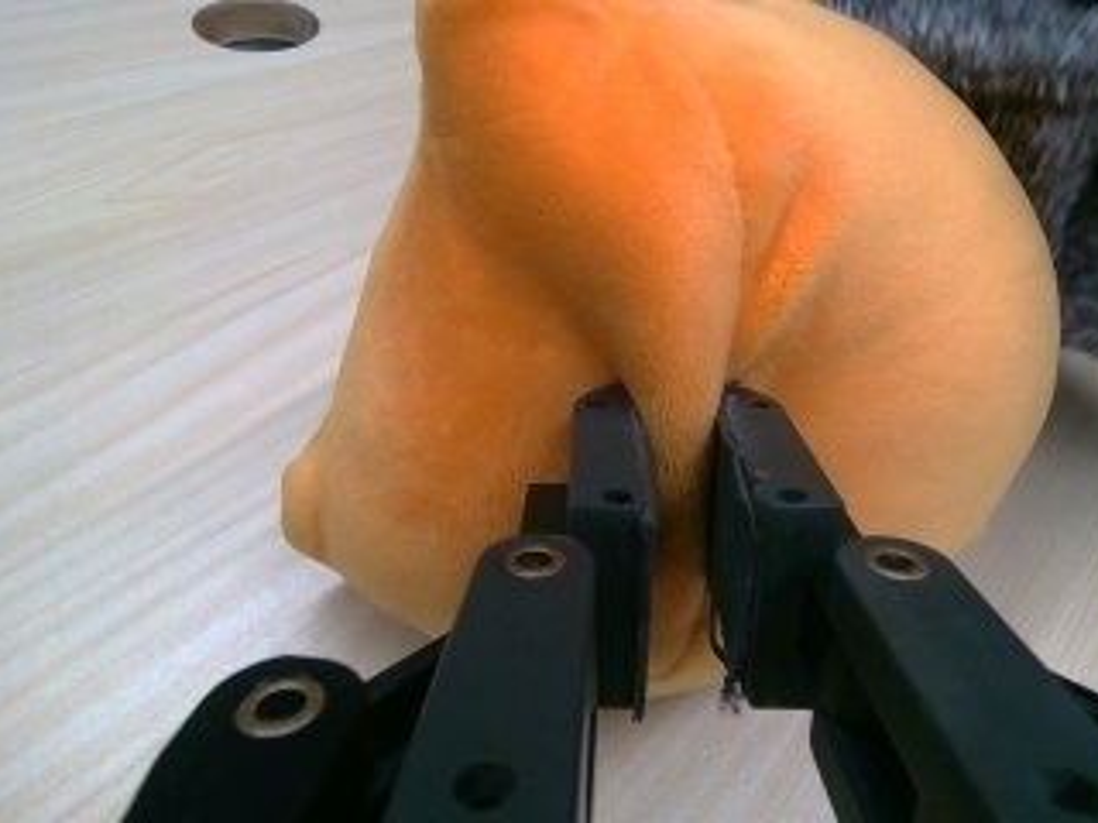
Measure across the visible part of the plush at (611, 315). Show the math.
True span ~ 10.8 cm
Opposite edges: (374, 248), (1034, 436)
Span in pixels = sqrt((1034 - 374)**2 + (436 - 248)**2) = 686 px
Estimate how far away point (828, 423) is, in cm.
10.5
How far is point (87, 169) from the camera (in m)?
0.234
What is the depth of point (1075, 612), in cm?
18.6
